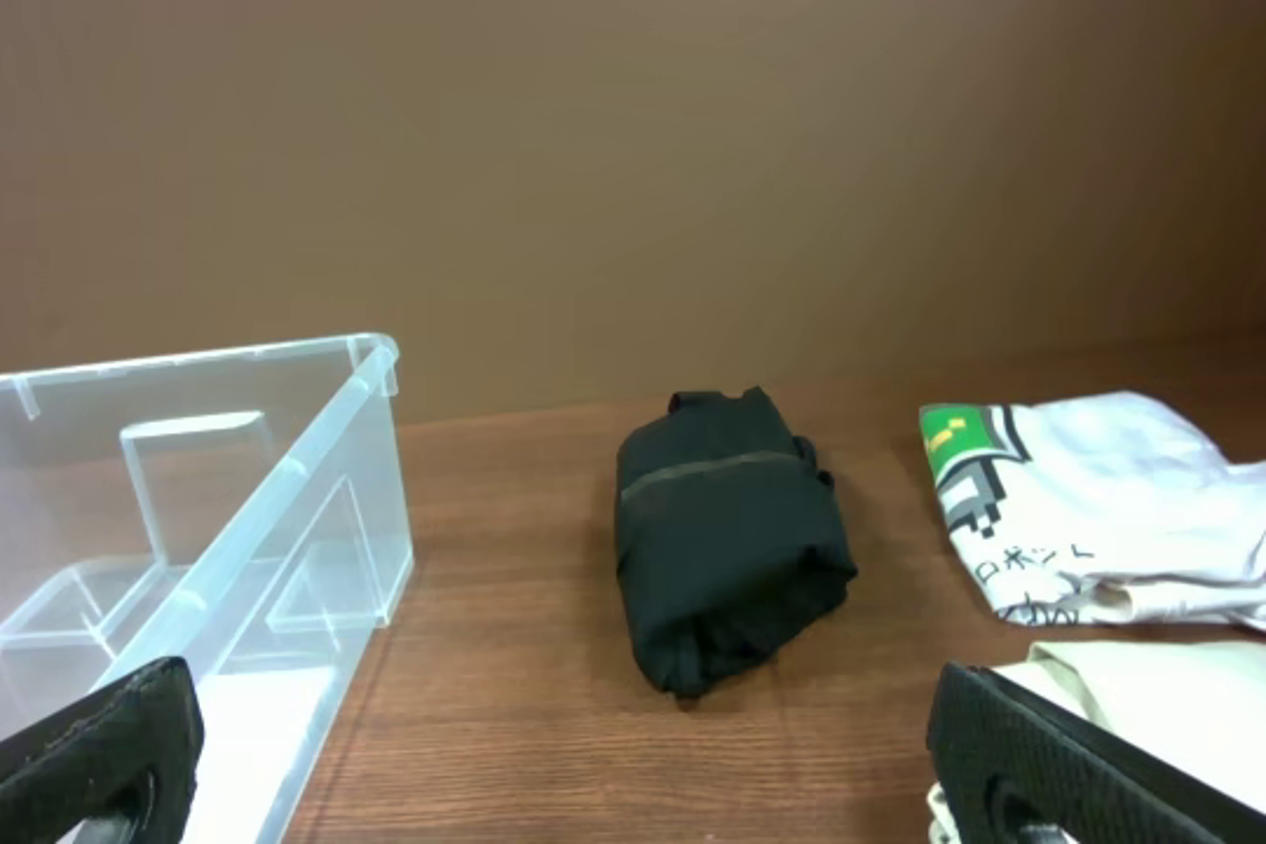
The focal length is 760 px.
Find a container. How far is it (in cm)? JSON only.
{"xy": [146, 507], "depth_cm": 46.6}
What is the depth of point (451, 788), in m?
0.307
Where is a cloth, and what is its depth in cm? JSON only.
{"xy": [734, 559], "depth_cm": 32.1}
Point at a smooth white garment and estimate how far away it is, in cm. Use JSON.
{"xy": [1229, 704], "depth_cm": 22.5}
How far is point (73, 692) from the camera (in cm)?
39.2
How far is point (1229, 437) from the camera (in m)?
0.466
